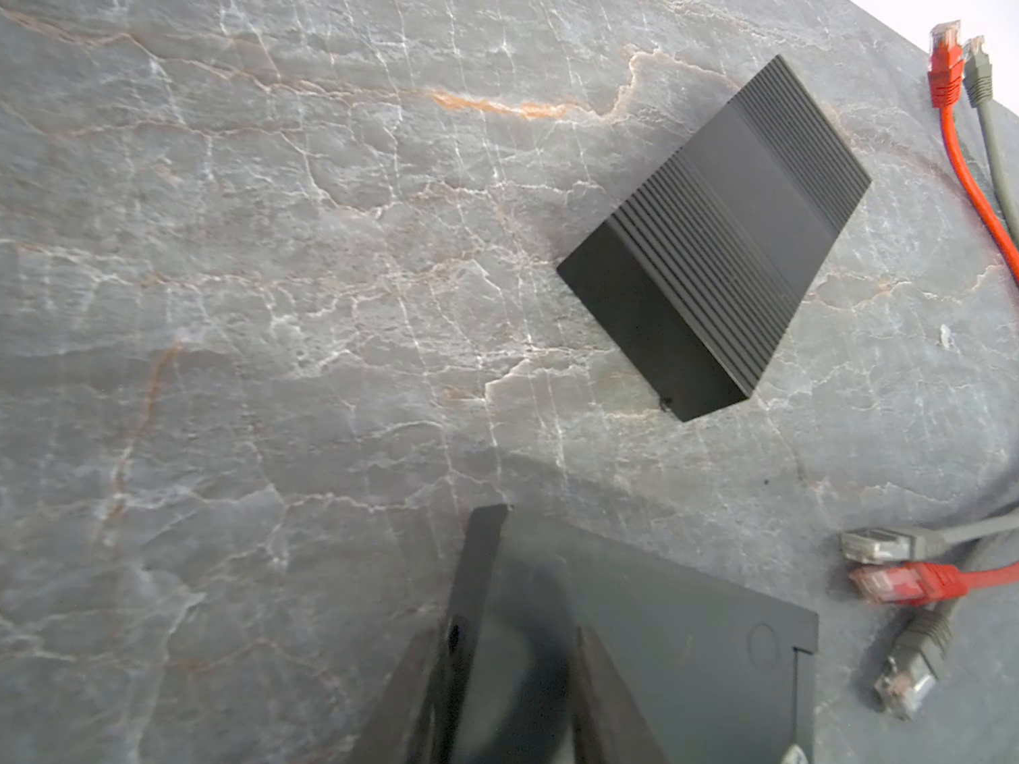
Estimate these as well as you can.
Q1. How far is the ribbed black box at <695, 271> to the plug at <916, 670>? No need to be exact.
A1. Approx. 16cm.

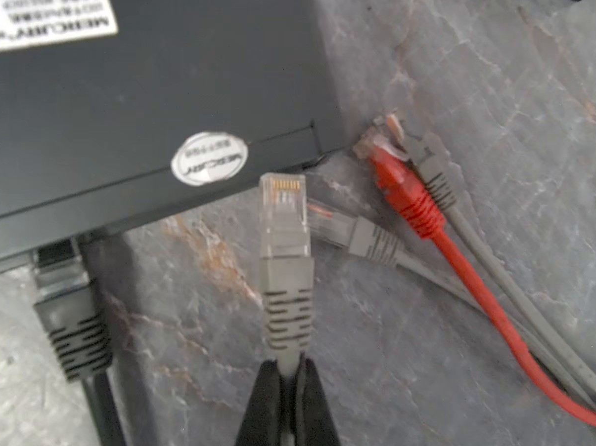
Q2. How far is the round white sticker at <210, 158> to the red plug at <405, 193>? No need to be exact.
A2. Approx. 7cm.

